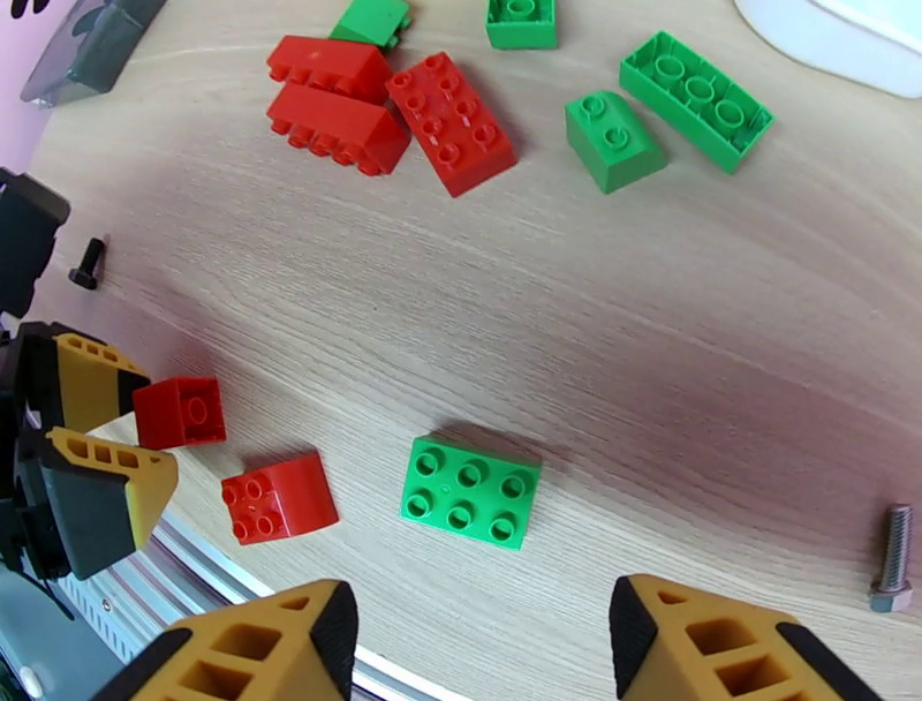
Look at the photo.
If this photo were rotated 90 degrees clockwise, would the small black screw near (81, 276) end up above or below the small green brick near (475, 495)?
1: above
2: below
1
If we want the small black screw near (81, 276) and the small green brick near (475, 495) less likely to touch, which way should the small black screw near (81, 276) be nudged sideways in the picture, left or right?
1: left
2: right
1
After rotating the image 180 degrees, would the red lego near (453, 125) be shown higher than the small black screw near (81, 276)?
1: no
2: yes
1
